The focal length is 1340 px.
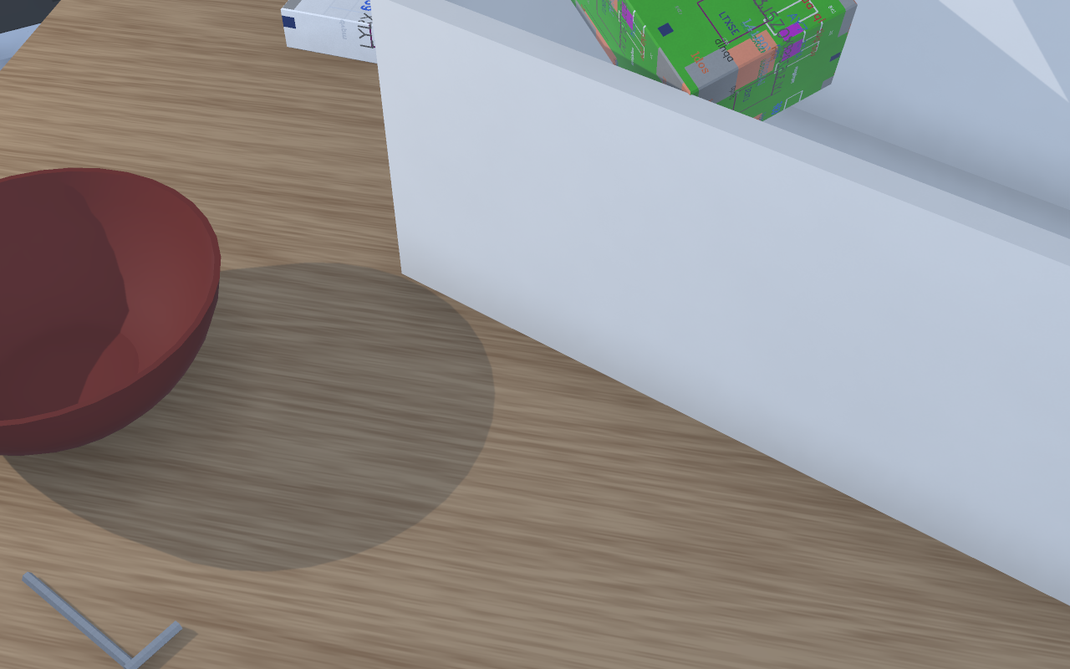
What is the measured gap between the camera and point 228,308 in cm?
69.6

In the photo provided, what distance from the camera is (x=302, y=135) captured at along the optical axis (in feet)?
2.62

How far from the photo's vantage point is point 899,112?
765 millimetres

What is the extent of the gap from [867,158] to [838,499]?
24.9 cm

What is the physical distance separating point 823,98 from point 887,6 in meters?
0.08

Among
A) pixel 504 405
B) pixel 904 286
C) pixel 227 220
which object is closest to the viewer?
pixel 904 286

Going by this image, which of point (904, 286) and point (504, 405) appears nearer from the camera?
point (904, 286)

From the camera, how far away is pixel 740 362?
1.950 ft

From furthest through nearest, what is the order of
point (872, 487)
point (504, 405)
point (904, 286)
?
point (504, 405)
point (872, 487)
point (904, 286)

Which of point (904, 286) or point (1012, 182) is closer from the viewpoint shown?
point (904, 286)

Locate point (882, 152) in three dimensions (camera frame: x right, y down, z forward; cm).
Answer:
(20.2, -10.6, 77.5)

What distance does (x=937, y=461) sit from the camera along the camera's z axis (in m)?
0.56

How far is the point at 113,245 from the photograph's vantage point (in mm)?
688

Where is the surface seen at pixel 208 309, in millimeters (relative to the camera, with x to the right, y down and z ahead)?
(-148, -11, 605)

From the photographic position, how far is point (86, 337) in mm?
677

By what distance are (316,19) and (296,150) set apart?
0.10m

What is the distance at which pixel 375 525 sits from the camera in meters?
0.60

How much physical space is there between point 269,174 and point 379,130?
73 mm

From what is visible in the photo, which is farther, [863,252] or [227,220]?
[227,220]

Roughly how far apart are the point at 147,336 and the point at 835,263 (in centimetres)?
34.9

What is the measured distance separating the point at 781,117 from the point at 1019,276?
34.2 centimetres

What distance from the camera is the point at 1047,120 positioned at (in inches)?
28.04

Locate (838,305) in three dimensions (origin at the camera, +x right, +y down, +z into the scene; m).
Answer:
(0.122, -0.012, 0.538)
